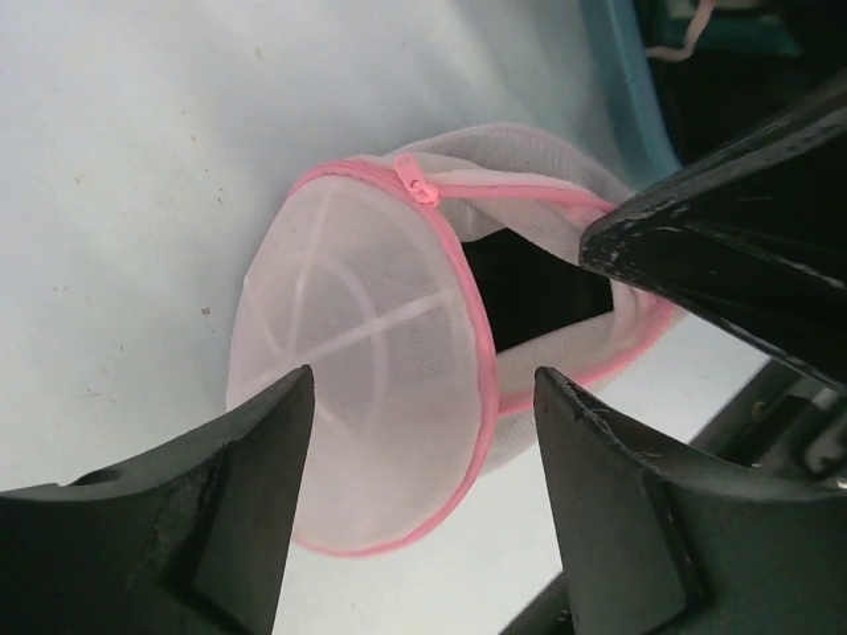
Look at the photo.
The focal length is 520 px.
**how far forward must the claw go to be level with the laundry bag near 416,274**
4.0 cm.

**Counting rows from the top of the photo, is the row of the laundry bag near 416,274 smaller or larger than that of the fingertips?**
Smaller.

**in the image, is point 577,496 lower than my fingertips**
Yes.

